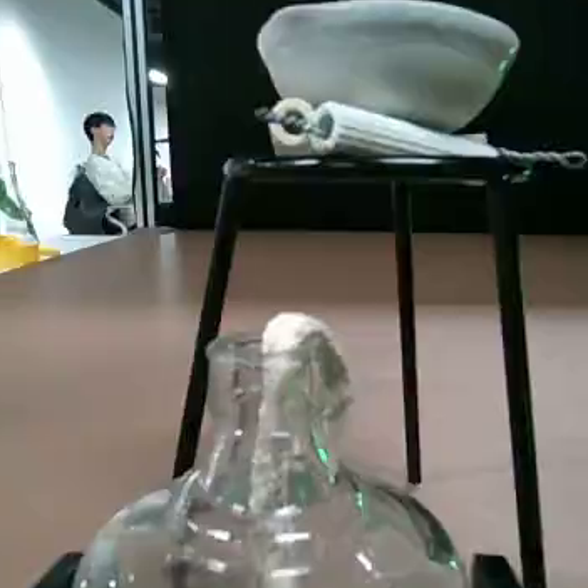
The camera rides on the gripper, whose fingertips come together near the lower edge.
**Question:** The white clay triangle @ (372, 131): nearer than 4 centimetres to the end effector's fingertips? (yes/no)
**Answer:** no

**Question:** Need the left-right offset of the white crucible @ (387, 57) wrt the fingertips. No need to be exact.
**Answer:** 2 centimetres right

